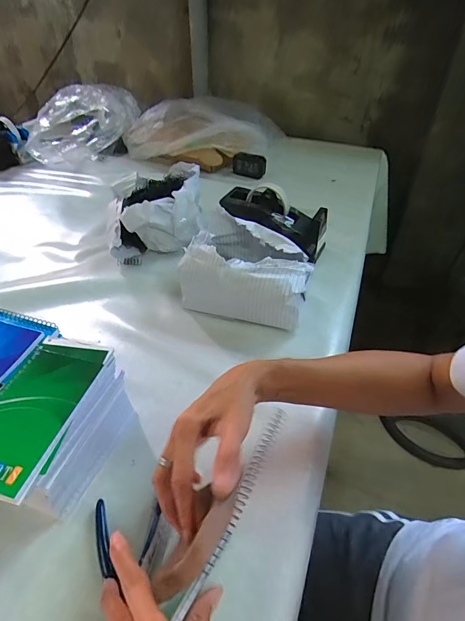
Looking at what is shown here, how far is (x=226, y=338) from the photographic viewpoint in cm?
54.5

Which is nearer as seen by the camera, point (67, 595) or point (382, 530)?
point (67, 595)

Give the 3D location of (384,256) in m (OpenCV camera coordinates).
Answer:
(0.612, -0.216, 1.460)

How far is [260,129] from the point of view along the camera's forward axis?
111.1cm

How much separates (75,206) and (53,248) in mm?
178

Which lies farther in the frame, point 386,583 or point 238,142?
point 238,142

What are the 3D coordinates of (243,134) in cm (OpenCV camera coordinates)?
(3.2, -50.4, 103.5)

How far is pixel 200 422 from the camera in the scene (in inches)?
12.13

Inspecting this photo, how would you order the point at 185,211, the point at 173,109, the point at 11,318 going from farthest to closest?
the point at 173,109
the point at 185,211
the point at 11,318

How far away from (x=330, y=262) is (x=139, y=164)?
0.69 m

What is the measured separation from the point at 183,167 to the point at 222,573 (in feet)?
2.24

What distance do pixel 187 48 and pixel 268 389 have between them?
136.2 centimetres

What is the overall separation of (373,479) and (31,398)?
1.32 meters

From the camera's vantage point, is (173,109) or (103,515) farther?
(173,109)

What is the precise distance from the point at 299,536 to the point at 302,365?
166 millimetres

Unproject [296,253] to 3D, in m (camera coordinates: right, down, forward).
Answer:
(0.099, -0.088, 0.557)

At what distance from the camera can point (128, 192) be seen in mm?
695

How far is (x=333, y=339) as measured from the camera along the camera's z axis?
21.72 inches

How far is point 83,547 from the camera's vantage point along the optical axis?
1.138 feet

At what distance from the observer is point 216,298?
55.8 centimetres

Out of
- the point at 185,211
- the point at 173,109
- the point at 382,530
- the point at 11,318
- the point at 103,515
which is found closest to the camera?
the point at 103,515

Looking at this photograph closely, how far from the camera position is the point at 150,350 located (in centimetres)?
52.9

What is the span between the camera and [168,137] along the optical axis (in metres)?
1.01
